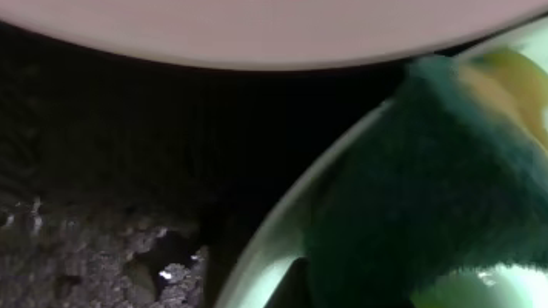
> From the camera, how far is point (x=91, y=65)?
It's about 9.5 cm away.
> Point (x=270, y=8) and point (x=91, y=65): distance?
The distance is about 3.5 cm.
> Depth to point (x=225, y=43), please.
Approximately 8.4 cm.
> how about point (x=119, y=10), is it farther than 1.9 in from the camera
Yes
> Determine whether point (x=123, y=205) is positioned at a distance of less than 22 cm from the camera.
Yes
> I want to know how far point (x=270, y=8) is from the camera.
Close to 8.5 cm.
